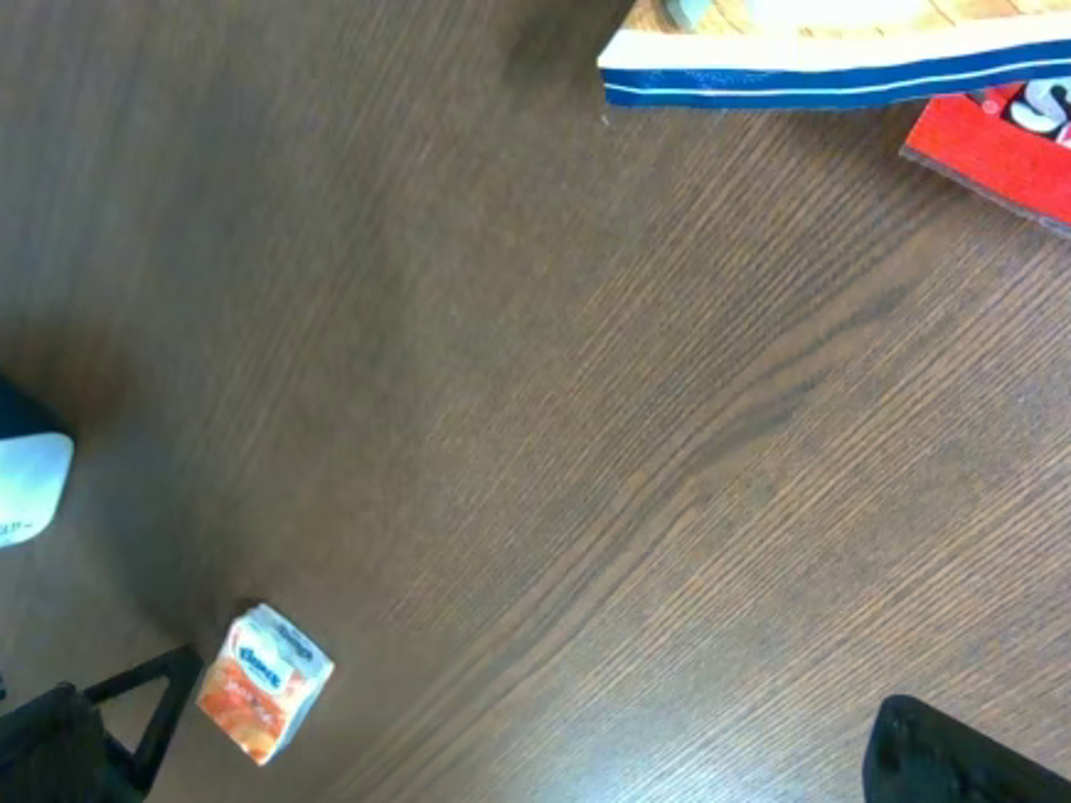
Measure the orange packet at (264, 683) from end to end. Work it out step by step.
True size ~ 5.8 cm
Edges: (223, 645), (302, 718)
Size in pixels = sqrt((302 - 223)**2 + (718 - 645)**2) = 108 px
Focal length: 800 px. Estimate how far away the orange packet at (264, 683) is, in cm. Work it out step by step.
Distance from the camera = focal length * true size / size in pixels = 800 * 5.8 / 108 = 43.0 cm
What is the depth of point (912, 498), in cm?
27.4
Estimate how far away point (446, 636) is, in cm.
38.2
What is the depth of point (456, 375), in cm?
33.8
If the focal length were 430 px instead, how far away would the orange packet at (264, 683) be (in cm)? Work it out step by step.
Distance from the camera = focal length * true size / size in pixels = 430 * 5.8 / 108 = 23.1 cm
